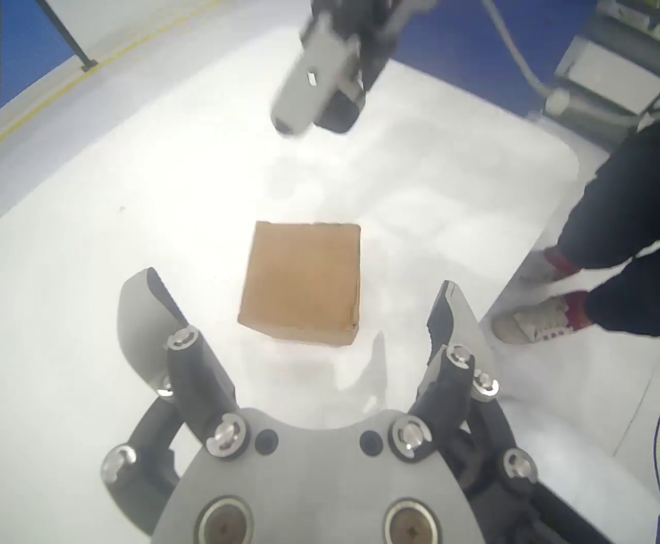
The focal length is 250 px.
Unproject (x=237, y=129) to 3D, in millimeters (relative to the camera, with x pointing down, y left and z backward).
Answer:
(-214, 123, -363)

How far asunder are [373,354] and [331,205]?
0.17 m

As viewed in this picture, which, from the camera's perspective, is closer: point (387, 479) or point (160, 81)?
point (387, 479)

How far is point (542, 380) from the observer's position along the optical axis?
74.4 centimetres

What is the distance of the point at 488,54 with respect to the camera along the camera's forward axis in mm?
350

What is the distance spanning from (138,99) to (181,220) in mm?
2043

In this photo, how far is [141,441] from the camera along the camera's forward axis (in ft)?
0.23

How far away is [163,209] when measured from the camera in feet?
1.04

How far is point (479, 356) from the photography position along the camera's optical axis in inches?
3.34

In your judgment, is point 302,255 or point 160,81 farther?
point 160,81

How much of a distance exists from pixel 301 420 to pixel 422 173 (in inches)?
11.83

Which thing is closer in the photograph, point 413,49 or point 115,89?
point 413,49

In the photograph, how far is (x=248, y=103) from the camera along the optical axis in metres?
0.38

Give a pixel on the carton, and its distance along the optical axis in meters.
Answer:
[302,282], 0.172 meters

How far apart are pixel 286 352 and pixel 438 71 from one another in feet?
1.70

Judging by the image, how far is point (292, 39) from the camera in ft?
1.48

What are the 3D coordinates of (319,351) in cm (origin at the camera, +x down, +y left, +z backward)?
(7.5, 0.0, -23.2)

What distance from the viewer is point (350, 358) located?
0.23m
